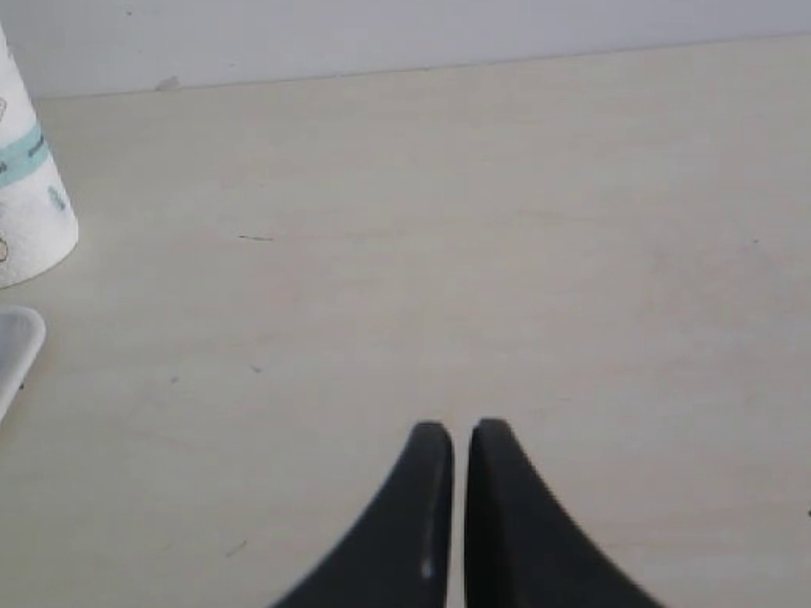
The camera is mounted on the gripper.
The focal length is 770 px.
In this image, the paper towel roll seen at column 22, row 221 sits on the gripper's left.
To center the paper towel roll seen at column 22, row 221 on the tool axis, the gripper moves 24 cm to the left and 5 cm down.
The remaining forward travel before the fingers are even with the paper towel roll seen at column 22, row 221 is 32 cm.
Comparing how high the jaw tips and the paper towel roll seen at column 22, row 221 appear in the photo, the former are lower.
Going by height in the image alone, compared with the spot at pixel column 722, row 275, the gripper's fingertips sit lower.
